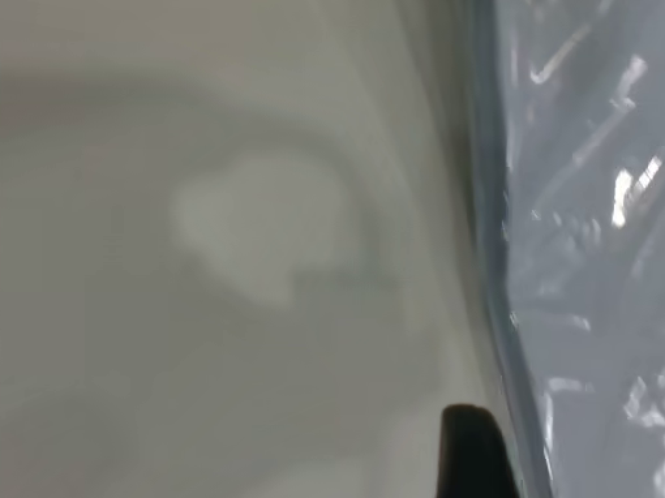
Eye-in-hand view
What's the distance to the spot at pixel (436, 291) from the camera position?
[A] 123 millimeters
[B] 261 millimeters
[C] 58 millimeters
Answer: [B] 261 millimeters
Guess how far the spot at pixel (522, 224) is from the lens.
[A] 268 millimeters
[B] 127 millimeters
Answer: [A] 268 millimeters
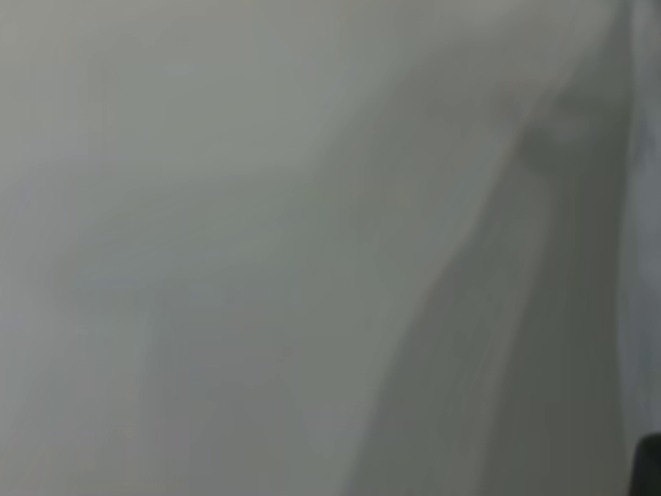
What's the distance to the spot at pixel (51, 37) from the camera position?
[A] 140 millimeters
[B] 280 millimeters
[C] 562 millimeters
[D] 1128 millimeters
Answer: [B] 280 millimeters
Guess how far the spot at pixel (313, 303) is from the lens.
[A] 244 millimeters
[B] 40 millimeters
[C] 73 millimeters
[D] 133 millimeters
Answer: [A] 244 millimeters
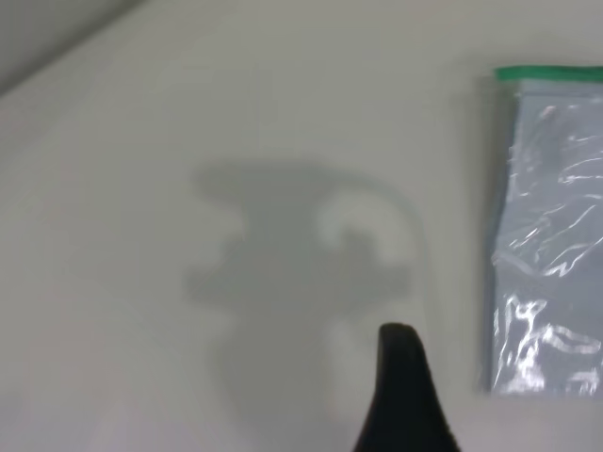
What's the distance to the spot at pixel (293, 316) from the camera position?
[A] 1671 millimeters
[B] 676 millimeters
[C] 1063 millimeters
[D] 430 millimeters
Answer: [D] 430 millimeters
Guess how far the spot at pixel (95, 318) is from the lens.
[A] 112 millimeters
[B] 829 millimeters
[C] 219 millimeters
[D] 426 millimeters
Answer: [D] 426 millimeters
